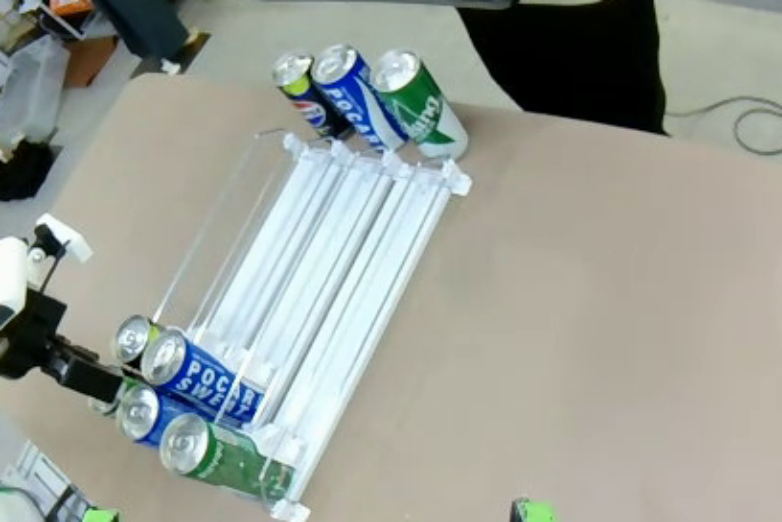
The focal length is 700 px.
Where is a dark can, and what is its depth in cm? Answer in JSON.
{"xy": [175, 365], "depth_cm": 60.3}
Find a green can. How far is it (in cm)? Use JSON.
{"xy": [213, 455], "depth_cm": 55.3}
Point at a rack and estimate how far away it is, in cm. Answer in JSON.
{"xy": [290, 304], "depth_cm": 74.3}
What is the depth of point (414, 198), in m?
0.711
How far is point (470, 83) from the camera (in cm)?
192.1
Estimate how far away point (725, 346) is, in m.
0.501
